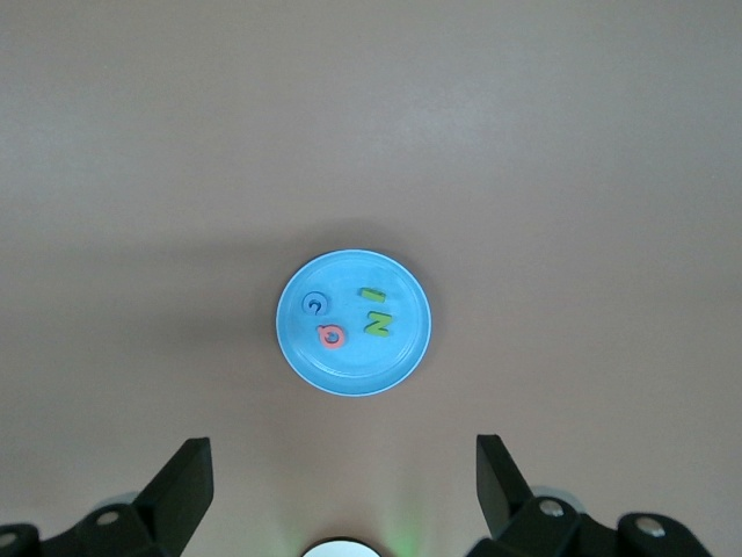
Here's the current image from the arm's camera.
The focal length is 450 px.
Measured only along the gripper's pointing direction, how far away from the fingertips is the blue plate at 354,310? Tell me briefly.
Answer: Approximately 42.5 centimetres.
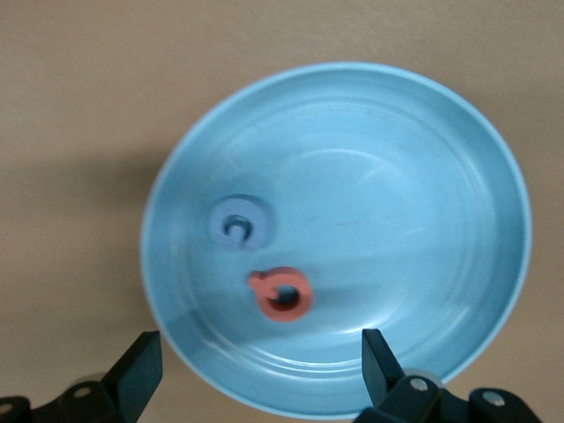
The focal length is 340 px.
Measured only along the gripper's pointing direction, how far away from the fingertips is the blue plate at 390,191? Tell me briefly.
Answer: Approximately 2.8 centimetres.
